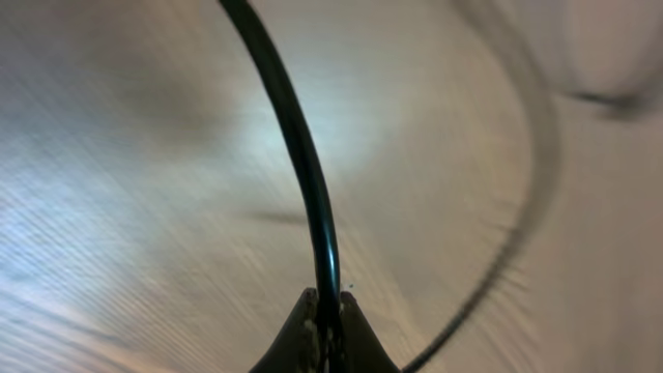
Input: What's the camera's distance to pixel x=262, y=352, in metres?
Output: Roughly 0.252 metres.
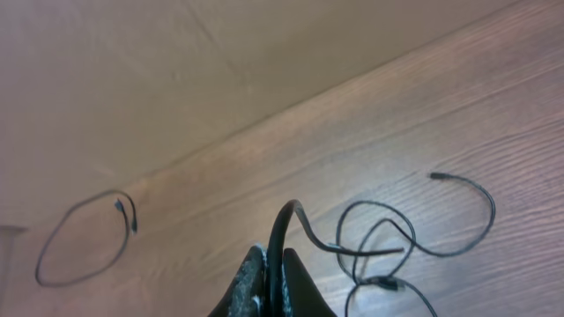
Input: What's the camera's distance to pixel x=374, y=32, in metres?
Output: Roughly 0.554 metres.
